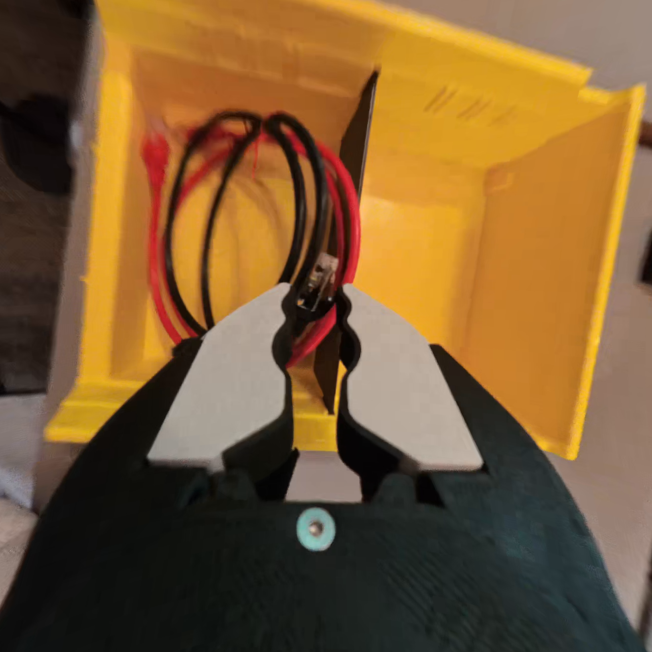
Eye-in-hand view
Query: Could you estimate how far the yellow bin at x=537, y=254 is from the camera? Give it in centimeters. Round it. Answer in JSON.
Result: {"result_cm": 23}
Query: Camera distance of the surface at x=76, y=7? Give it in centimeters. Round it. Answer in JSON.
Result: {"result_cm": 74}
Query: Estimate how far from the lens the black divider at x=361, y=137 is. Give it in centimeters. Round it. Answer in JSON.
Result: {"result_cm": 18}
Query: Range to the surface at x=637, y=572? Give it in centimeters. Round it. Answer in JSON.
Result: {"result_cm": 36}
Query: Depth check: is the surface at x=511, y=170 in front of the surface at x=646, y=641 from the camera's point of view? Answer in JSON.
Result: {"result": true}
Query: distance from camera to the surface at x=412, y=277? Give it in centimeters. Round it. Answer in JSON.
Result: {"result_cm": 27}
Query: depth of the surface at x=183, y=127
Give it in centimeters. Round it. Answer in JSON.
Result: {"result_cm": 22}
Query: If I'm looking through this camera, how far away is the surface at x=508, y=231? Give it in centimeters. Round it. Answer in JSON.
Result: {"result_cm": 25}
